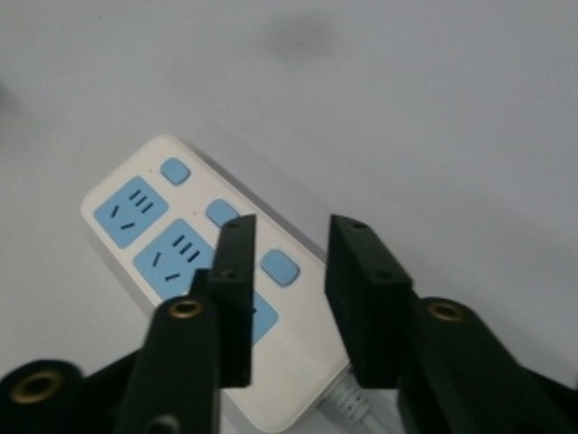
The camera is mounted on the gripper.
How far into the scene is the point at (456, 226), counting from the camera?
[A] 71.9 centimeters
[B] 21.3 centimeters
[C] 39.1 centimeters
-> [B]
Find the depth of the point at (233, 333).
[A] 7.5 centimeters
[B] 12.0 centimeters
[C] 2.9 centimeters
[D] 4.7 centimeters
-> [A]
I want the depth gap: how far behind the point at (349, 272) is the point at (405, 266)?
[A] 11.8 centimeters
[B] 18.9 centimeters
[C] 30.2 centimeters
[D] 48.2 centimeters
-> [A]
